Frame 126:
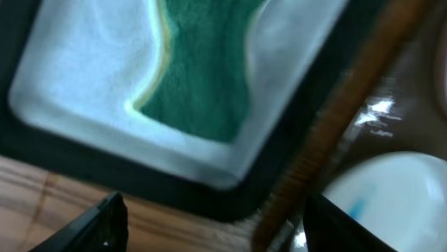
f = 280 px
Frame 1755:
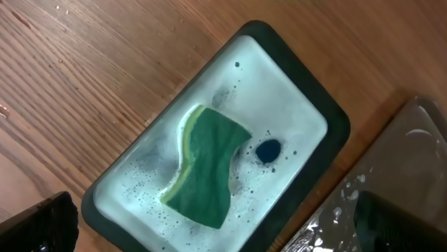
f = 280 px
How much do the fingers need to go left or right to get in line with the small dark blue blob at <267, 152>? 6.3 centimetres to the right
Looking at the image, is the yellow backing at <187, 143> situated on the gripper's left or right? Left
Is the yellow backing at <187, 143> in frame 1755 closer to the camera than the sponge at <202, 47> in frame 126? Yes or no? No
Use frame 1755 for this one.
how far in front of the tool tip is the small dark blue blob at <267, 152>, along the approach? 21.1 centimetres
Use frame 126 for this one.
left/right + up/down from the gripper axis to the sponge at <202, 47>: 0.7 centimetres to the left and 3.2 centimetres up
